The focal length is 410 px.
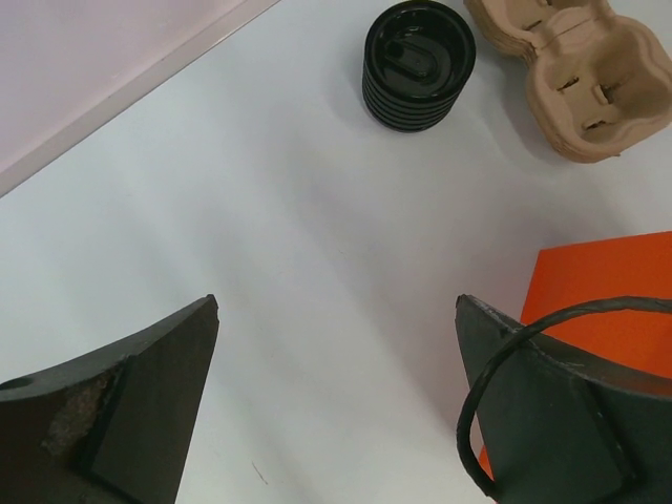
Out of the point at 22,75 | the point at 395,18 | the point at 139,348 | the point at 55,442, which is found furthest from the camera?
the point at 22,75

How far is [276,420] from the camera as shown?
15.53 inches

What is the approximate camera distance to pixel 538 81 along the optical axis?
33.4 centimetres

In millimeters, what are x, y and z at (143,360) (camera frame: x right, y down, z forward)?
(-45, 24, 92)

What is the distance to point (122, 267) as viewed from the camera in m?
0.414

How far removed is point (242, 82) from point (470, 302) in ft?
1.217

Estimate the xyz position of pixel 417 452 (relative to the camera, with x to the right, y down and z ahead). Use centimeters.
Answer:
(7.3, 18.5, 38.4)

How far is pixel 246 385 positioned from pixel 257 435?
0.159 ft

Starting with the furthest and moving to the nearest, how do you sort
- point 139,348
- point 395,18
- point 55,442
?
1. point 395,18
2. point 139,348
3. point 55,442

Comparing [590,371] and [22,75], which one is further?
[22,75]

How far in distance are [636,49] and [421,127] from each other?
0.181m

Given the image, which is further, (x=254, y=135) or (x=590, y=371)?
(x=254, y=135)

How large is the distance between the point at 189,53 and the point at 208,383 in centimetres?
34.1

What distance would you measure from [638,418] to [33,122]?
52.2 centimetres

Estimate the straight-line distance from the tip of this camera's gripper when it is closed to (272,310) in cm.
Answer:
26.2

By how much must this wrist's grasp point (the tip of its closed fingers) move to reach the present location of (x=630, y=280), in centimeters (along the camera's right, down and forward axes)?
(17.8, -0.2, 9.7)

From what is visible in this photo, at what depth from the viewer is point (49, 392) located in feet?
0.215

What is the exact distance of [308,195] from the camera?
0.404 metres

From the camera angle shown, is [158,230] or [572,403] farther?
[158,230]

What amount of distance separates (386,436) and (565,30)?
1.266 feet

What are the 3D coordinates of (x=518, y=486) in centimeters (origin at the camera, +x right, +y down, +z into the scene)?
(4.3, 5.6, 9.8)

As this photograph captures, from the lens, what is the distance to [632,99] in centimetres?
35.3

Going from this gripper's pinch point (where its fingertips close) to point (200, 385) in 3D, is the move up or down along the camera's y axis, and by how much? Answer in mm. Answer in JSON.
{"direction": "down", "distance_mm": 24}

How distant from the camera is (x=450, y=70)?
344mm

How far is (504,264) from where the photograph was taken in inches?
15.26

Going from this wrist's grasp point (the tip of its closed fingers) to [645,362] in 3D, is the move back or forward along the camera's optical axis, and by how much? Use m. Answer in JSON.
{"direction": "forward", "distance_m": 0.052}

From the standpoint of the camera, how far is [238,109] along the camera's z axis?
415 mm
